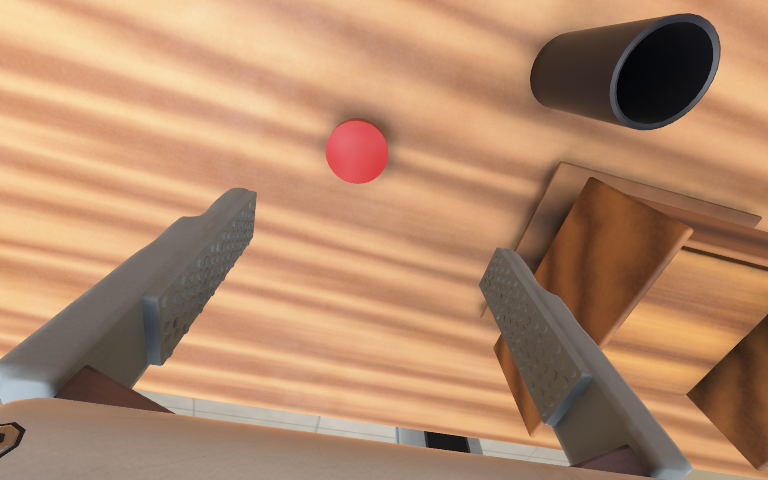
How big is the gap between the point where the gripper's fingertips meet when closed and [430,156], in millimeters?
135

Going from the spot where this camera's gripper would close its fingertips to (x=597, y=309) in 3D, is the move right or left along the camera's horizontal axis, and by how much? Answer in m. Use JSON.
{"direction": "right", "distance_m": 0.124}

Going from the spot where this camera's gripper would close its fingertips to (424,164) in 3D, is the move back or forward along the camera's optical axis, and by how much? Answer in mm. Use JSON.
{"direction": "forward", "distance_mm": 114}

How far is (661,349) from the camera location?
10.28 inches

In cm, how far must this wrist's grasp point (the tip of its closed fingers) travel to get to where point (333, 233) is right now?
14.6

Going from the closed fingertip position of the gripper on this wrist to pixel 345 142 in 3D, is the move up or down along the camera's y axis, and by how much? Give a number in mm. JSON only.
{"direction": "up", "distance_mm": 68}

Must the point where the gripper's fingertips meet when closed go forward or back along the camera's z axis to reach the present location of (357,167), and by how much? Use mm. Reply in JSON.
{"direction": "forward", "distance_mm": 87}

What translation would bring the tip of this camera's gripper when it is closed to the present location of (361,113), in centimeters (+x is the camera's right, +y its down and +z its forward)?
(-1.3, -9.3, 9.5)

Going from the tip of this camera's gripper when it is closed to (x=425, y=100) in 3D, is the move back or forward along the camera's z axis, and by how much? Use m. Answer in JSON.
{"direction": "forward", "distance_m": 0.092}

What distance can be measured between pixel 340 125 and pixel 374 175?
0.041 m

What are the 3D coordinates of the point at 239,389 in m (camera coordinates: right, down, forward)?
(-0.164, 0.169, 0.376)

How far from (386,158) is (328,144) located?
41 millimetres

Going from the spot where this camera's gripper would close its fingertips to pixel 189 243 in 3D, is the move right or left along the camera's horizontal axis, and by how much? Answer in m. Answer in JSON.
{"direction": "left", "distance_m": 0.051}

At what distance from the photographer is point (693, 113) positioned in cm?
24.6

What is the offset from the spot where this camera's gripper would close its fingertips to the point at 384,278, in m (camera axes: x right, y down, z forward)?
(0.004, 0.035, 0.163)

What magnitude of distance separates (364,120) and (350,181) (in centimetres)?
4.3

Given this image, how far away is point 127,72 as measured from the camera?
22.6cm

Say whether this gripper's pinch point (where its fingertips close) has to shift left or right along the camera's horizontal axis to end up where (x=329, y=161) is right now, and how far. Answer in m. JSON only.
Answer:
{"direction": "left", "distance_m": 0.035}

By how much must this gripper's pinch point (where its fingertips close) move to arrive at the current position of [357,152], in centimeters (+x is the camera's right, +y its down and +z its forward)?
(-1.5, -6.1, 8.2)

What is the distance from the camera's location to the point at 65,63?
222mm
